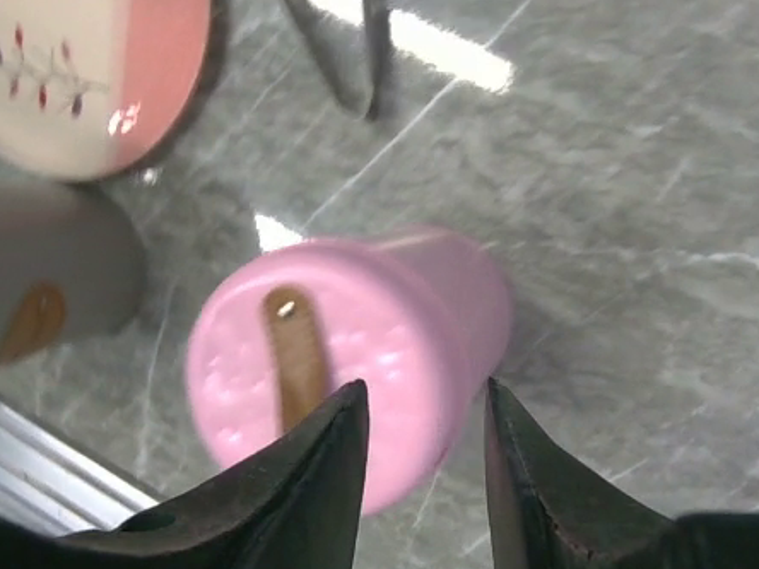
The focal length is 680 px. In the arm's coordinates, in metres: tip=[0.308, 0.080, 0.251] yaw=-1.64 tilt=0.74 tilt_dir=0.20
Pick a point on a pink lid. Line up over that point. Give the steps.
Pink lid: pixel (387, 330)
Going straight down, the gripper lands at: (542, 275)
Gap right in the image ≈ -0.036 m
Gap up in the image ≈ -0.001 m
Image right, in the arm's axes = (cos(yaw), sin(yaw)) = (cos(-1.64), sin(-1.64)) = (-0.069, -0.998)
Image up, in the arm's axes = (-sin(yaw), cos(yaw)) = (0.998, -0.069)
Move = gap right × image right + gap up × image up = -0.036 × (-0.069, -0.998) + (-0.001) × (0.998, -0.069) = (0.001, 0.036) m
Goal = tip + move = (0.308, 0.080) + (0.001, 0.036) = (0.309, 0.116) m
Distance to move = √(0.001² + 0.036²) = 0.036 m
Lined up before moving (within 0.02 m)? 0.036 ≥ 0.02, so no
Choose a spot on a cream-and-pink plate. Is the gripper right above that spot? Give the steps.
Cream-and-pink plate: pixel (67, 14)
Going straight down, the gripper lands at: (542, 275)
Gap right in the image ≈ -0.296 m
Gap up in the image ≈ 0.157 m
Image right, in the arm's axes = (cos(yaw), sin(yaw)) = (cos(-1.64), sin(-1.64)) = (-0.069, -0.998)
Image up, in the arm's axes = (-sin(yaw), cos(yaw)) = (0.998, -0.069)
Move = gap right × image right + gap up × image up = -0.296 × (-0.069, -0.998) + 0.157 × (0.998, -0.069) = (0.177, 0.285) m
Goal = tip + move = (0.308, 0.080) + (0.177, 0.285) = (0.485, 0.365) m
Distance to move = √(0.177² + 0.285²) = 0.335 m
Lined up (within 0.02 m)? 0.335 ≥ 0.02, so no
